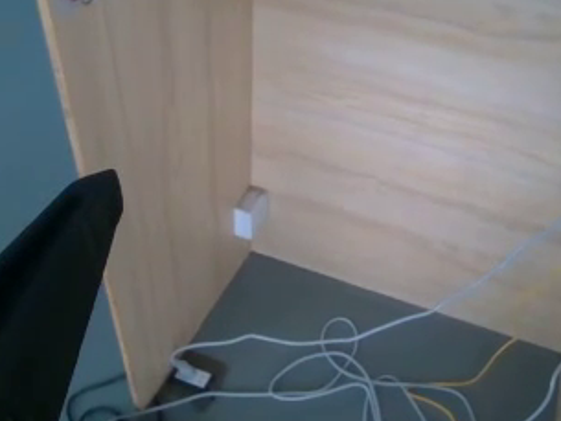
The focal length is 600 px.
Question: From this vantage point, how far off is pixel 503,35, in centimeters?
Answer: Estimated at 91cm.

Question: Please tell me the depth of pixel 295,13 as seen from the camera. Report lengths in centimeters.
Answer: About 101cm.

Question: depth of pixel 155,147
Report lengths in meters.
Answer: Close to 0.89m.

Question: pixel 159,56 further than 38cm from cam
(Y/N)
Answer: Y

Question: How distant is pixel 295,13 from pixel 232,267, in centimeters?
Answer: Roughly 60cm.

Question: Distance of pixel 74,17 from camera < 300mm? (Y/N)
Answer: N

